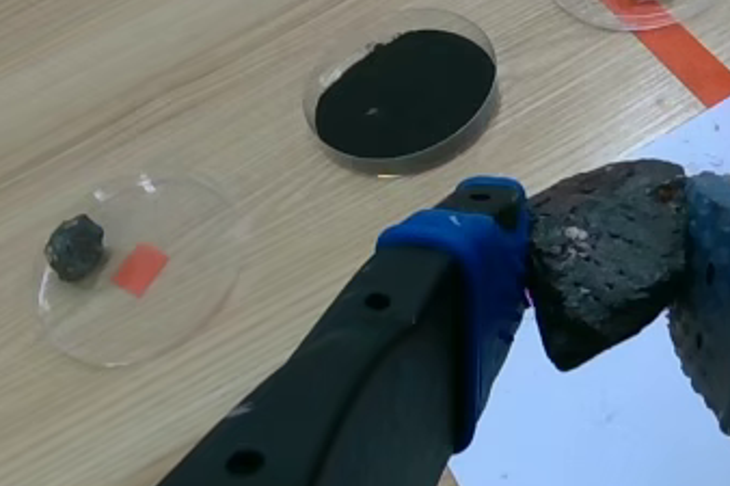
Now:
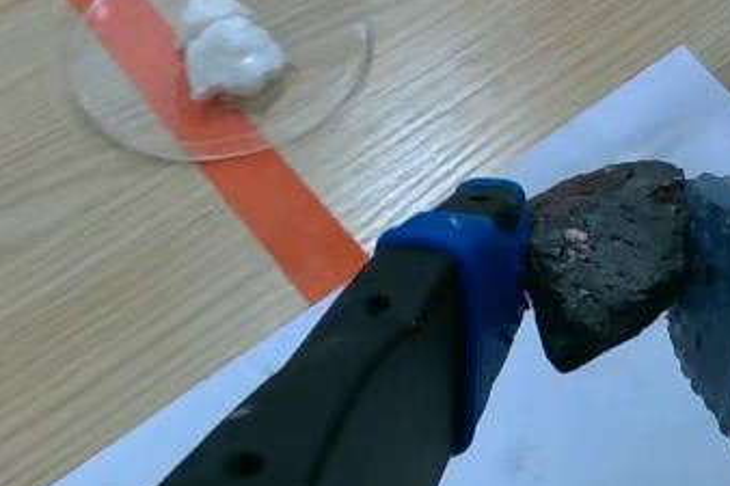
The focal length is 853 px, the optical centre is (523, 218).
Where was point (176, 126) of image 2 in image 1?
[616, 10]
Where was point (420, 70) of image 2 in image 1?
out of view
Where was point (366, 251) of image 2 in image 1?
out of view
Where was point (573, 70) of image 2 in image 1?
out of view
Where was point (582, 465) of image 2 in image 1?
out of view
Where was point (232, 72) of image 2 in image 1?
out of view
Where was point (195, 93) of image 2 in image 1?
out of view
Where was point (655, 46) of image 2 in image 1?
out of view
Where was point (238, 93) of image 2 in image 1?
out of view
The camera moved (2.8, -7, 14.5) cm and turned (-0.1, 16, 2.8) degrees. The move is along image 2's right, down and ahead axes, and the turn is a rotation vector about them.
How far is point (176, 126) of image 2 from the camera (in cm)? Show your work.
In image 1: (616, 10)
Lens distortion: small
With the camera's turn undone = (616, 10) rotated by (0.1, -16, -2.8) degrees = (366, 8)
Parallax in x = 366 - 176 = 190 px
Pixels from centre = 366 - 523 = -157 px
Depth = (focal length * move right - pixels from centre * move ahead) / parallax = (853 * 2.8 - (-157) * 14.5) / 190 = (2388.4 - (-2276.5)) / 190 = 4664.9 / 190 = 24.6 cm
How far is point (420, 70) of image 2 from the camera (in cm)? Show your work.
In image 1: out of view, so can't triangulate
Estimated depth: about 26.2 cm
